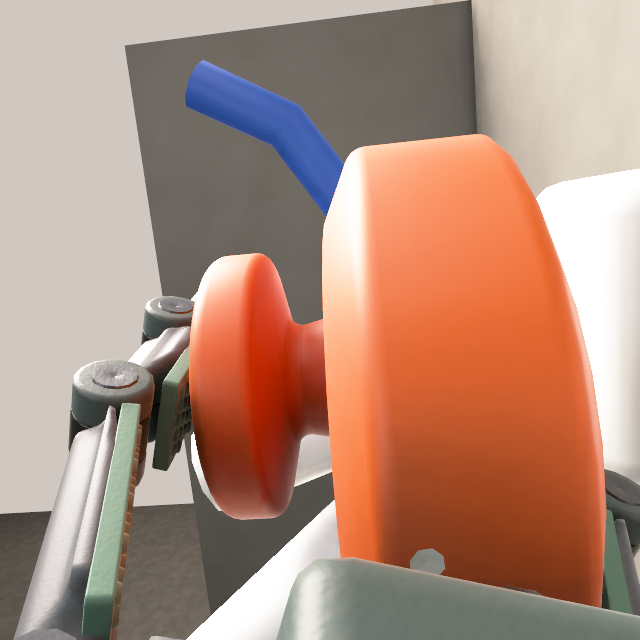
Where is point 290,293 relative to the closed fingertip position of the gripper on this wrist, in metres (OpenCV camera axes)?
(-0.092, -0.088, 1.361)

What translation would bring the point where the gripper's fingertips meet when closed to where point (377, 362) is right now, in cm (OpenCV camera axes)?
(-0.2, -0.7, -10.8)

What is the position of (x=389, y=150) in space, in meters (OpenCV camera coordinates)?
(0.011, -0.028, 0.089)

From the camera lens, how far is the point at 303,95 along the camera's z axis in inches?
56.33

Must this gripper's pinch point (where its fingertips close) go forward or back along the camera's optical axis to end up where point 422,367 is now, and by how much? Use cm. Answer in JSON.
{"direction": "back", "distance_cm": 10.9}

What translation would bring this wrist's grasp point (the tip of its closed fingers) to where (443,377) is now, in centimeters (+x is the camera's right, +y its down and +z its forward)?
(0.6, -0.6, -11.0)

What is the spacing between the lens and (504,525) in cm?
6.0

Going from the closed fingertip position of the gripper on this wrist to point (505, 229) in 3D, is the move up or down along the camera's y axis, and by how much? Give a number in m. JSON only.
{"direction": "up", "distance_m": 0.024}

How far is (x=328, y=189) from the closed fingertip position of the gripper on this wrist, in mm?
283

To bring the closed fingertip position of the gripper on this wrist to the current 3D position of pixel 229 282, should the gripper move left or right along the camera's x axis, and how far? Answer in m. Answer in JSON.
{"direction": "left", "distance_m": 0.029}

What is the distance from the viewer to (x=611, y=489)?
113mm

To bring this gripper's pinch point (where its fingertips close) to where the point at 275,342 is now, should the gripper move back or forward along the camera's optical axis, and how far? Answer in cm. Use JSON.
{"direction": "back", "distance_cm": 4.3}

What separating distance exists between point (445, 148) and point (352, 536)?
0.060 meters

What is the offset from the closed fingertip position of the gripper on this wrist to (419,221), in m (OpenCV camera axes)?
(0.005, -0.025, -0.100)

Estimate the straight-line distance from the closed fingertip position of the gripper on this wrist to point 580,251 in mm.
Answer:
136

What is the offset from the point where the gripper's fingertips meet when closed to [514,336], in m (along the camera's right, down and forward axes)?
(0.014, -0.010, -0.109)

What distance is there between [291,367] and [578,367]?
8.0 centimetres

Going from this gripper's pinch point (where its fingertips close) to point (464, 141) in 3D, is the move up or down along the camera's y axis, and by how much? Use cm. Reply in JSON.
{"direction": "up", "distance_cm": 4.2}

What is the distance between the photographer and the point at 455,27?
1.374m

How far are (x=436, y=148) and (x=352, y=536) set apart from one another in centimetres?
6.0
